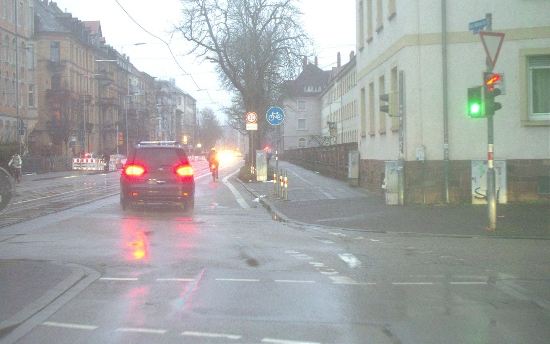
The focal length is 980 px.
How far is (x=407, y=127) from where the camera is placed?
2512 cm

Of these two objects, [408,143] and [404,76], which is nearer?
[408,143]

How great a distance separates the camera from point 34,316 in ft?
30.4

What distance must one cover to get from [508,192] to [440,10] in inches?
182

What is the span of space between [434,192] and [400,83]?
13.4ft

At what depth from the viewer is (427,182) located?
23728 millimetres

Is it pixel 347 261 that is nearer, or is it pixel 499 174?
pixel 347 261

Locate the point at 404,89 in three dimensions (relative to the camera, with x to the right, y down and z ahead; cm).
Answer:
(354, -212, 2647)

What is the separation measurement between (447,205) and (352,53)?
963cm

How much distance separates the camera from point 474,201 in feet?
76.2

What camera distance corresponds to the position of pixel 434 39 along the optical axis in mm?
23639

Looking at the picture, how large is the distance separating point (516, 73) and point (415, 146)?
9.61 ft

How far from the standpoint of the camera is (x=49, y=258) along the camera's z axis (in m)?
13.7

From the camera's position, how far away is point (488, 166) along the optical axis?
2292 centimetres

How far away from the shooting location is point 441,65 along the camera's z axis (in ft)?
77.5

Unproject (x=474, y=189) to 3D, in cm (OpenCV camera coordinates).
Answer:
(479, 48, 2339)

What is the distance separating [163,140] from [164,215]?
2.32m

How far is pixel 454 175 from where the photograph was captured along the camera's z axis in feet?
77.0

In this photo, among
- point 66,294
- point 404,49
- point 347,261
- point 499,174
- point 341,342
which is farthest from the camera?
point 404,49

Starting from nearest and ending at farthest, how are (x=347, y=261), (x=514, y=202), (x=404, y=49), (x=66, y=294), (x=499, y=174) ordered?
(x=66, y=294), (x=347, y=261), (x=499, y=174), (x=514, y=202), (x=404, y=49)

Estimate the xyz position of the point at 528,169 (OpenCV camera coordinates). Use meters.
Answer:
(5.95, 0.02, 22.93)

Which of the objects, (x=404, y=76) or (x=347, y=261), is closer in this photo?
(x=347, y=261)

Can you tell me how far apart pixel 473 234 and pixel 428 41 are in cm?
650
